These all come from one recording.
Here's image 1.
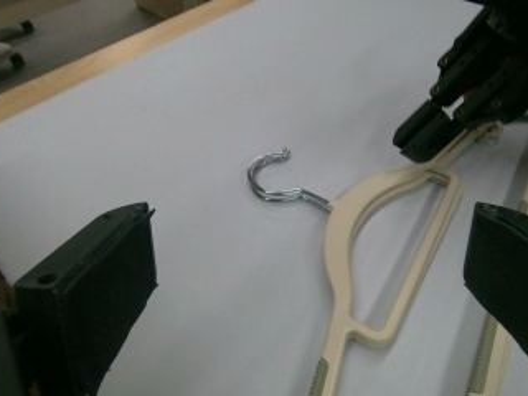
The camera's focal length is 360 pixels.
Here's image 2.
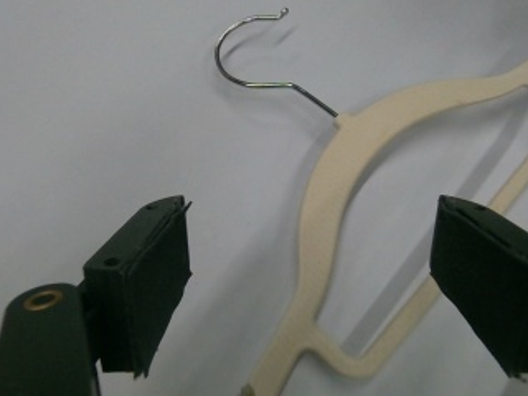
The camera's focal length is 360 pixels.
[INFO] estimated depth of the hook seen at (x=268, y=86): 18.1 centimeters.
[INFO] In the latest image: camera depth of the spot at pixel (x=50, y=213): 15.2 centimeters.
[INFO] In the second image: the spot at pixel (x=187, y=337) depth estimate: 13.1 centimeters.
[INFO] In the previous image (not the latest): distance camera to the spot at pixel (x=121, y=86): 40.5 centimeters.
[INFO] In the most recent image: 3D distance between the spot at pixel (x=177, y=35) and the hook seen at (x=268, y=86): 6.2 centimeters.
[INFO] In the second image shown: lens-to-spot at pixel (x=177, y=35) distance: 19.7 centimeters.
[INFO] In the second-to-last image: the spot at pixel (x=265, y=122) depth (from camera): 35.0 centimeters.
